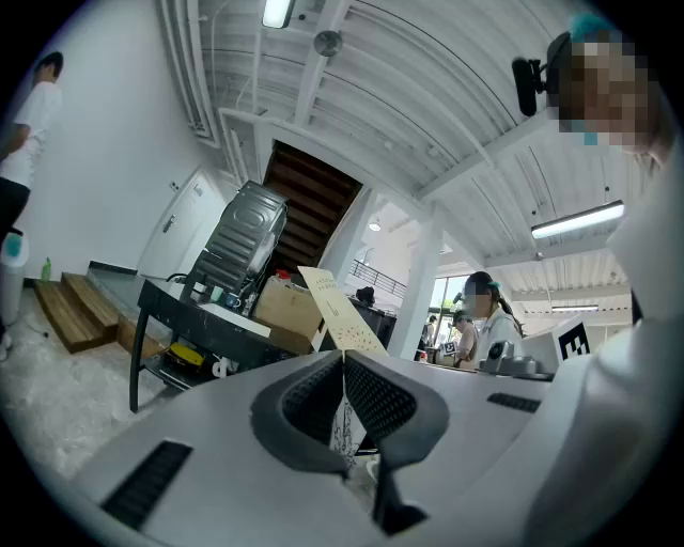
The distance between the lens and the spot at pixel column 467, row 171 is 46.9 inches.
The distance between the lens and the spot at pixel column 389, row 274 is 123.2 inches.
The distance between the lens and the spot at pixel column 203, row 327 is 23.4 inches.
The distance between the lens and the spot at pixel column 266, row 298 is 45.5 inches.
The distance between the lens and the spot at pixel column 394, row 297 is 129.2 inches.
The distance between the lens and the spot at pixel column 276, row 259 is 120.4 inches.
